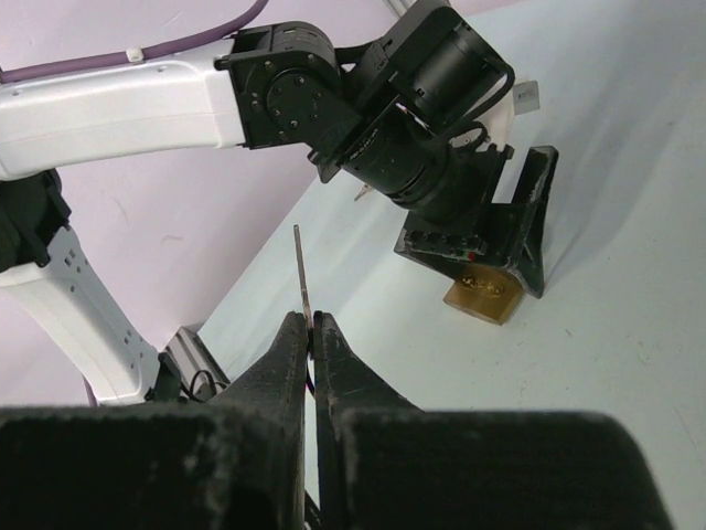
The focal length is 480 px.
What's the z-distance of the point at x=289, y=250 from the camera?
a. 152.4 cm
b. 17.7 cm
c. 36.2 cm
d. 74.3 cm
d.
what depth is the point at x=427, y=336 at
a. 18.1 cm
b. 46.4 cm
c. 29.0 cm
b.
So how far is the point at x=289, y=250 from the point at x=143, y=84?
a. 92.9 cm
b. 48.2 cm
b.
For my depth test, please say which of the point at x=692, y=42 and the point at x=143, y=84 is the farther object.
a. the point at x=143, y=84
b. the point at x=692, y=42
b.
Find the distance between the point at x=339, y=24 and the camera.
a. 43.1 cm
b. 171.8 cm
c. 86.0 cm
c.
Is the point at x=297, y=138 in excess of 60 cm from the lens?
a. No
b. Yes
a.
